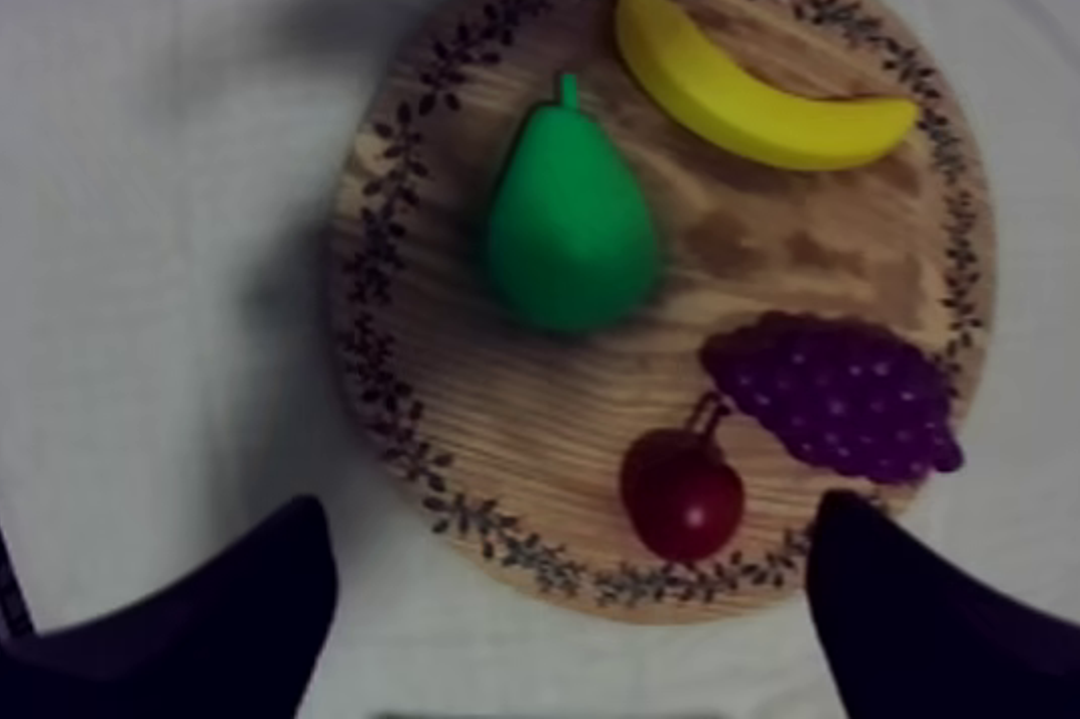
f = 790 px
the pear span across = 59 millimetres
nearer the camera, the wooden board or the pear = the pear
direct distance the pear at 573,244–the banana at 788,131 = 97 millimetres
